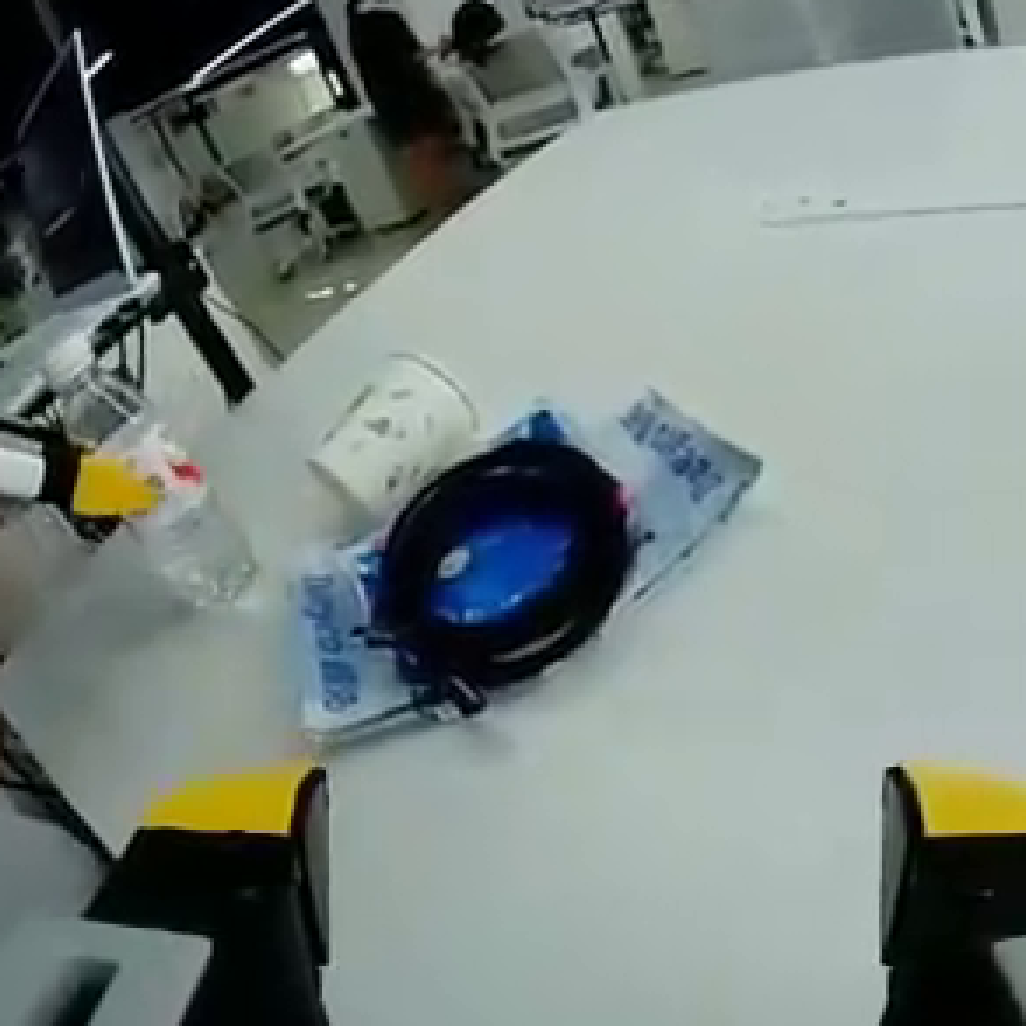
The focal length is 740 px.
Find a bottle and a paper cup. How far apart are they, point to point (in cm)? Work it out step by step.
Bottle: pixel (194, 551), depth ≈ 35.9 cm
Paper cup: pixel (414, 421), depth ≈ 38.7 cm
Offset in the image plane ≈ 14.0 cm
Depth offset = 38.7 − 35.9 = 2.8 cm
Distance = √(offset in the image plane² + depth offset²) = √(14.0² + 2.8²) = 14.3 cm
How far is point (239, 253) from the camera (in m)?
4.59
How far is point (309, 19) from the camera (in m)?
4.61
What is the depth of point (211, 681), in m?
0.34
